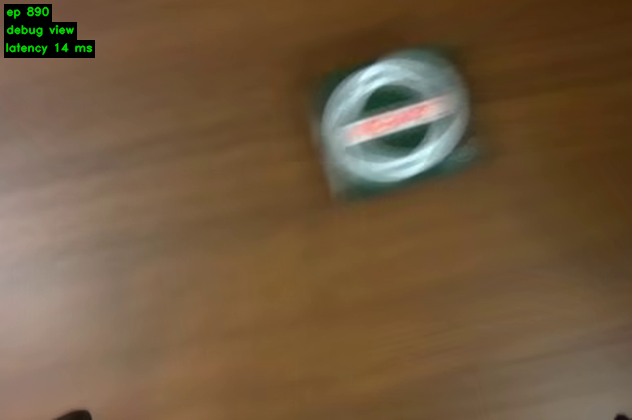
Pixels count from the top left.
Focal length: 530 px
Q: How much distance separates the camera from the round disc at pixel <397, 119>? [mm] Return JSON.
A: {"estimate_mm": 256}
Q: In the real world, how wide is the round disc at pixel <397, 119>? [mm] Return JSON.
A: {"estimate_mm": 57}
